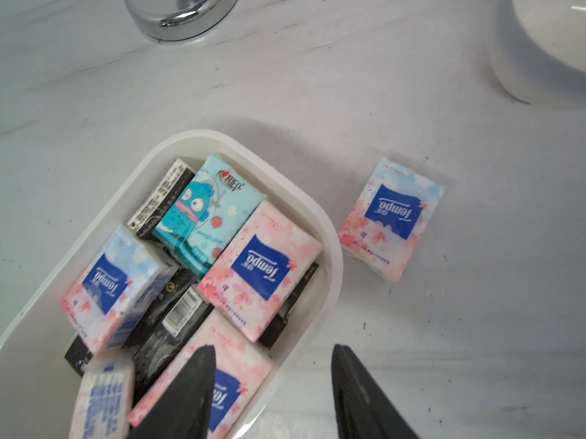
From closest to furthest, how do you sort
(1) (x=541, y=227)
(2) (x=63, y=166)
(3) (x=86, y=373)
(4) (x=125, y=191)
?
(3) (x=86, y=373), (4) (x=125, y=191), (1) (x=541, y=227), (2) (x=63, y=166)

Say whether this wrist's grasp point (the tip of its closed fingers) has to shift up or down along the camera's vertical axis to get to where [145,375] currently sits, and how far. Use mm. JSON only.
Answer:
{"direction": "down", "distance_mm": 48}

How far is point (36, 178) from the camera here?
257 millimetres

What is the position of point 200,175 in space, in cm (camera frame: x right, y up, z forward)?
(-6.8, 3.0, 17.5)

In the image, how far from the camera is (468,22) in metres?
0.246

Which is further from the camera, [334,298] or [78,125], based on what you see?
[78,125]

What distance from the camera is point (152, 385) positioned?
0.149 metres

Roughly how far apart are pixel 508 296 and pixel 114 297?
28.5cm

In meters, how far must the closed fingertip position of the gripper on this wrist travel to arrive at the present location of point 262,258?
0.074

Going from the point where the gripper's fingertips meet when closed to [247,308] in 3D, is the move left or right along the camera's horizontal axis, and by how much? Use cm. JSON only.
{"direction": "left", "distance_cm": 2.3}

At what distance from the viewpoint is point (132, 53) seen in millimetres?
282

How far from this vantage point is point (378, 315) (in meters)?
0.199

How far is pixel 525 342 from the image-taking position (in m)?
0.187

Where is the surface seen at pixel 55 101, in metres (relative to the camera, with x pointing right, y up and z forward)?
(-0.290, 0.134, 0.278)

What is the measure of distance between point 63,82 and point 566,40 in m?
0.522

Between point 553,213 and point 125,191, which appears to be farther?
point 553,213

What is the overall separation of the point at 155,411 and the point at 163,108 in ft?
0.914

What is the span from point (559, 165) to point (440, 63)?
0.406 feet

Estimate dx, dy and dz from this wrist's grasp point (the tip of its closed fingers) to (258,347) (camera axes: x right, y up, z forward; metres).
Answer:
(-0.017, -0.028, 0.066)

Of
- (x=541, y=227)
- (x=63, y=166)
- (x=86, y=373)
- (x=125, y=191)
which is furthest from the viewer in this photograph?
(x=63, y=166)

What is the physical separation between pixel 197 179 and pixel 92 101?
0.719 ft

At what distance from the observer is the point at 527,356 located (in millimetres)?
185

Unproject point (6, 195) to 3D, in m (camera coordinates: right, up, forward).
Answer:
(-0.327, 0.025, 0.256)

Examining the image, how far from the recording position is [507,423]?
0.178 m

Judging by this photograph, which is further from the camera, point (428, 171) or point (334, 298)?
point (428, 171)

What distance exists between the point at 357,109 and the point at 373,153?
0.147 ft

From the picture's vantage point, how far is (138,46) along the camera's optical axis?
28.4cm
